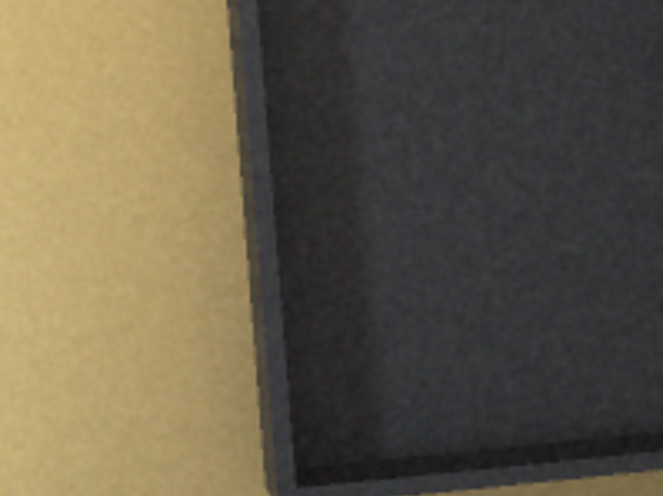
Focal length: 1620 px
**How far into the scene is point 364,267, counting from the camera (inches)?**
About 18 in.

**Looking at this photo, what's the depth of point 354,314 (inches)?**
About 18 in.

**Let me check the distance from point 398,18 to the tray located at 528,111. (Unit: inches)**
About 2 in.

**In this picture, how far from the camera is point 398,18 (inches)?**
About 18 in.

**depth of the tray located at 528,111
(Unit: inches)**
About 18 in.

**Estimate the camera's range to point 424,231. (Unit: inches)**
About 18 in.

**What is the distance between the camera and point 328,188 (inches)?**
About 18 in.

